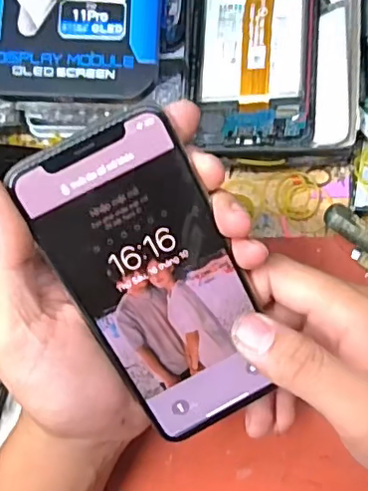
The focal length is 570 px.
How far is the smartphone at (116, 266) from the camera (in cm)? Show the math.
Edges: (80, 135), (234, 412)
Actual span parallel to the image plane ~ 13.6 cm
Span in pixels = sqrt((234 - 80)**2 + (412 - 135)**2) = 317 px
Distance from the camera = focal length * actual span / span in pixels = 570 * 13.6 / 317 = 24.5 cm
